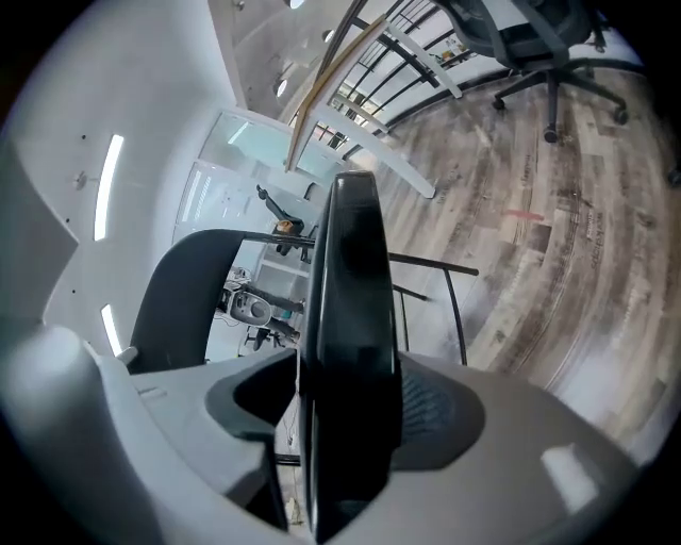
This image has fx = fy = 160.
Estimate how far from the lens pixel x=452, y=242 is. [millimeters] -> About 629 millimeters.
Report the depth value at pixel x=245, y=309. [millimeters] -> About 1506 millimeters.
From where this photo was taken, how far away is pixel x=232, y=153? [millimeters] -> About 2445 millimeters.
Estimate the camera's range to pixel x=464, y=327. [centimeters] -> About 49.5 centimeters.
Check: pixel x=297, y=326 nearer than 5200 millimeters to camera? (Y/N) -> Y.
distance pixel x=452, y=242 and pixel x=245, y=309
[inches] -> About 72.1 inches.
